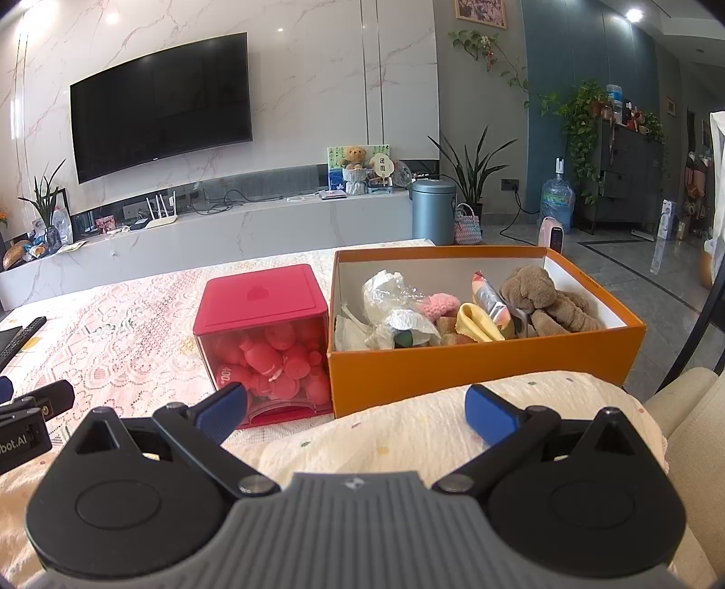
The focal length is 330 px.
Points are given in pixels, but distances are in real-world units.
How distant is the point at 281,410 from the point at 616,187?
2989 mm

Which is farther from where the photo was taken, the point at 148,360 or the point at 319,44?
the point at 319,44

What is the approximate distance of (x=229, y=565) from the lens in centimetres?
3.6

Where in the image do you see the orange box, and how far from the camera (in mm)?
(485, 362), 230 mm

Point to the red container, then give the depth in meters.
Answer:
(262,299), 0.297 meters

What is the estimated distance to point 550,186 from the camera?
2130 mm

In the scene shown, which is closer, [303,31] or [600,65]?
[303,31]

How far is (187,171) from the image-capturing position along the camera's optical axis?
1.741m

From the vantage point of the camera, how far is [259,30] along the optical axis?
1.428 metres

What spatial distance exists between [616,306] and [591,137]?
255.9 cm

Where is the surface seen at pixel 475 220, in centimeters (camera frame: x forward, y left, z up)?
(192.2, -70.4, 51.6)

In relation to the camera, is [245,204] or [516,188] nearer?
[245,204]

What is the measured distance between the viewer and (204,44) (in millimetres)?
1326

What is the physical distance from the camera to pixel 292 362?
291 mm

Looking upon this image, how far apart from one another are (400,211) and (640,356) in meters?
1.462

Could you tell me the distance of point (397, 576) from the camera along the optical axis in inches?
1.46

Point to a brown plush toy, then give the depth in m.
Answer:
[543,299], 0.292 m

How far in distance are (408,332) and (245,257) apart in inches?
67.78

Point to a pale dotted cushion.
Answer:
(408,430)

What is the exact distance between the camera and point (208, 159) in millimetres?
1742

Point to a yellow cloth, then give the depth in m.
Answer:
(478, 322), 0.281 m

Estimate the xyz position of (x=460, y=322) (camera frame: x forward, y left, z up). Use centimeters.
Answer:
(29.0, -9.0, -1.4)
